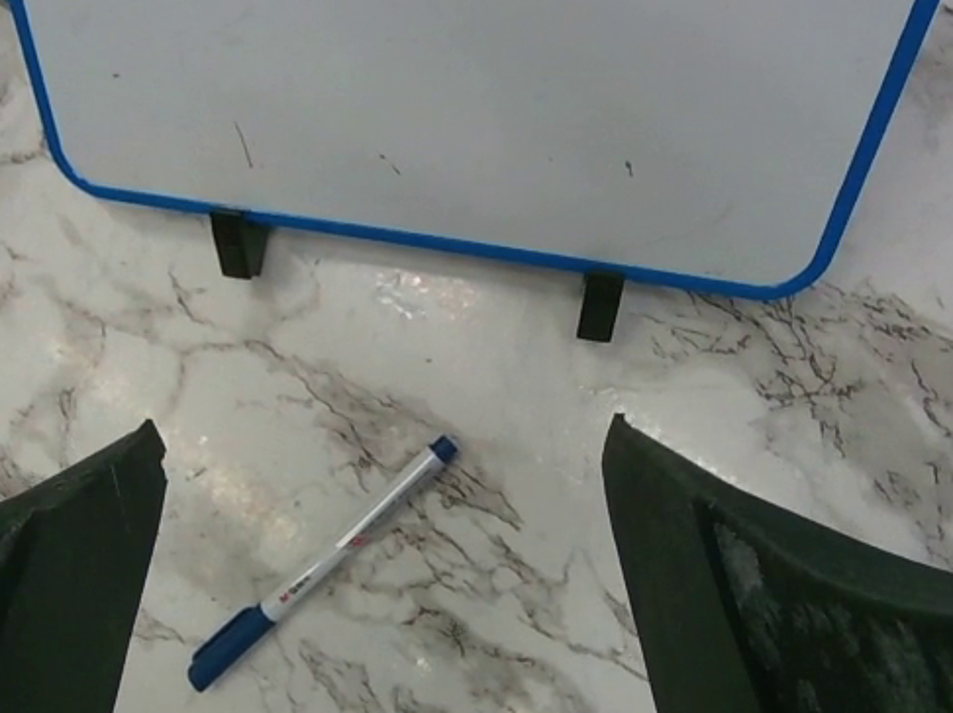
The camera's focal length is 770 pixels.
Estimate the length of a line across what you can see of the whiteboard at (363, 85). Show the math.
Physical span ≈ 30.0 cm
Endpoints: (34, 85), (901, 85)
Span in the image = 901 - 34 = 867 px
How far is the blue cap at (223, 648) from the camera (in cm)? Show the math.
Physical span ≈ 4.0 cm
Endpoints: (191, 679), (264, 611)
Span in the image = sqrt((264 - 191)^2 + (679 - 611)^2) = 100 px
Distance from the camera = focal length * physical span / span in the image = 770 * 4.0 / 100 = 30.8 cm
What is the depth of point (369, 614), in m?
0.306
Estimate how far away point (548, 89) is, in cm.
24.9
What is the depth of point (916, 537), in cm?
27.7
